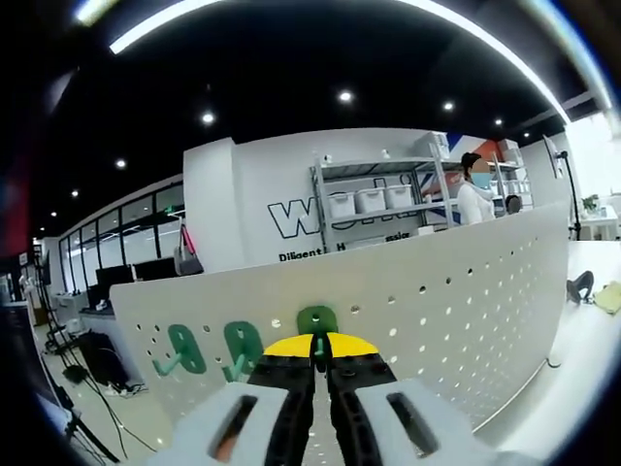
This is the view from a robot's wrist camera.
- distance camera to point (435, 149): 6.7 ft
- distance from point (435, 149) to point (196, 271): 10.5 ft
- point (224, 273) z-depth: 0.4 ft
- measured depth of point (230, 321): 0.4 ft
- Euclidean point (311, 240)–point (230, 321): 8.1 ft
